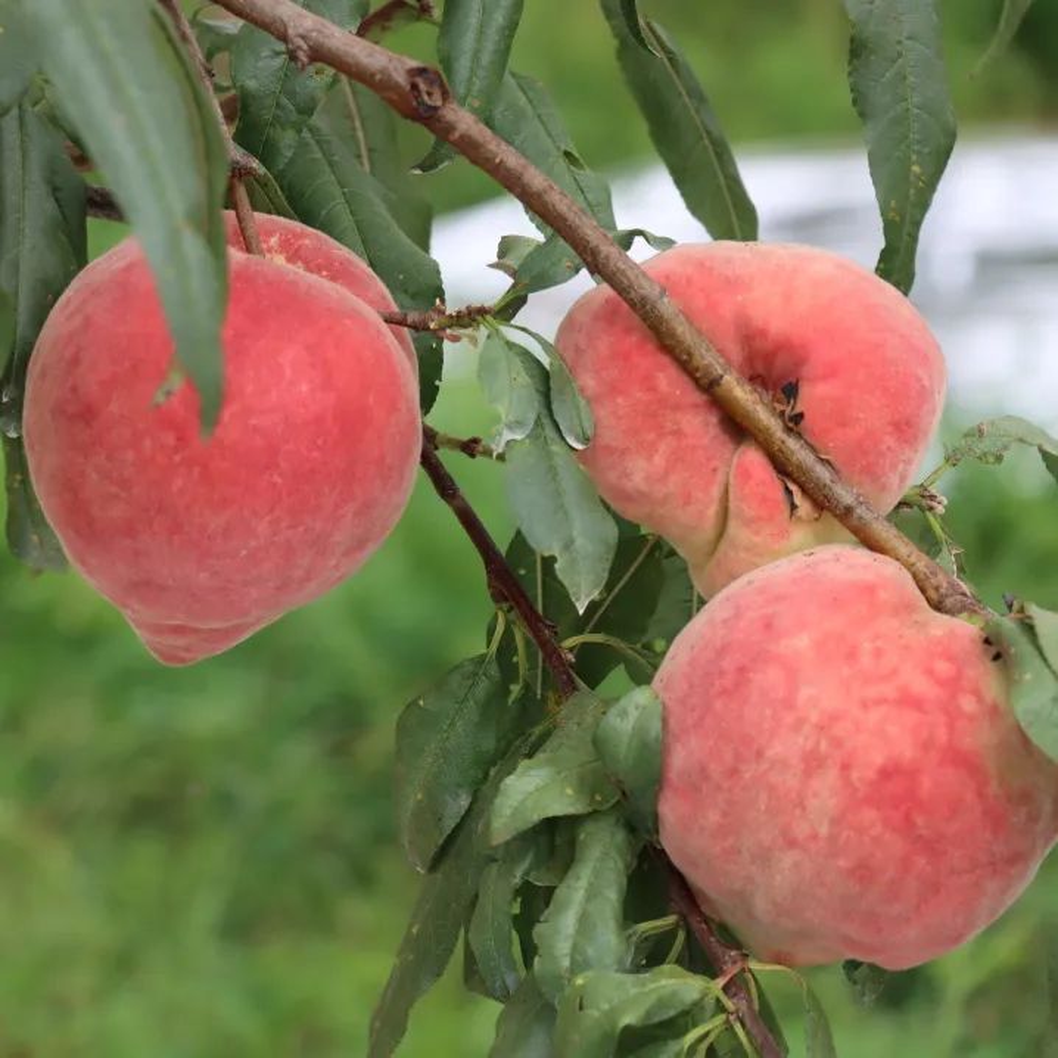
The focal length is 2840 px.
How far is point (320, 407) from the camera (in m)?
0.489
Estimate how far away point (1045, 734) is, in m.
0.466
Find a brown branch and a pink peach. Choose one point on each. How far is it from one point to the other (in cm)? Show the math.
Brown branch: pixel (497, 569), depth: about 57.6 cm
Pink peach: pixel (258, 453), depth: about 48.5 cm
Offset in the image plane: about 4.5 cm
Depth offset = 57.6 - 48.5 = 9.1 cm
Straight-line distance = sqrt(offset in the image plane^2 + depth offset^2) = sqrt(4.5^2 + 9.1^2) = 10.2 cm
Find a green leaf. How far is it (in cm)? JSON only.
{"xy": [363, 223], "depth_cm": 58.8}
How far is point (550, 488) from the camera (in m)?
0.518
